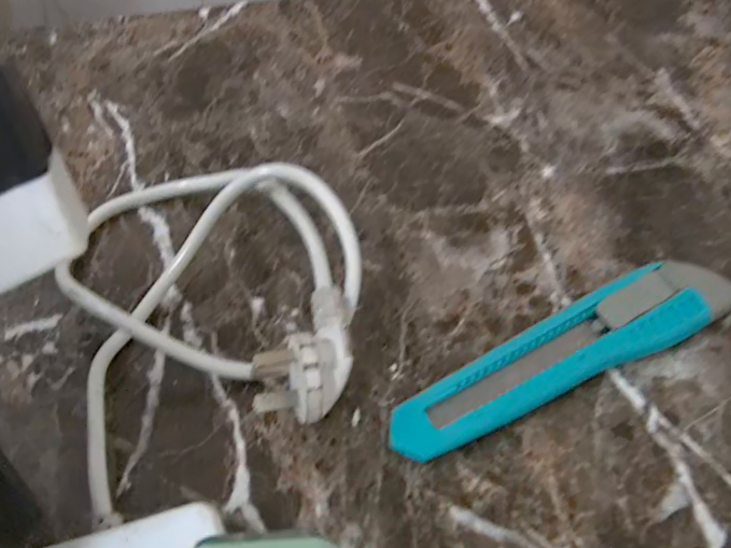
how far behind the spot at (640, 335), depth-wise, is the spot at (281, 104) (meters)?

0.105 m

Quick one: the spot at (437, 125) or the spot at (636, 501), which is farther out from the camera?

the spot at (437, 125)

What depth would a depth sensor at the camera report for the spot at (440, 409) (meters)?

0.287 m

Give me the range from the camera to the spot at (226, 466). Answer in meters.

0.273 m

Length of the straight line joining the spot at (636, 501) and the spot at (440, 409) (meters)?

0.078 m

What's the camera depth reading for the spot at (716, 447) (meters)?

0.291 m

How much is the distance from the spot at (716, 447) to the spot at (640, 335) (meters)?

0.049 m

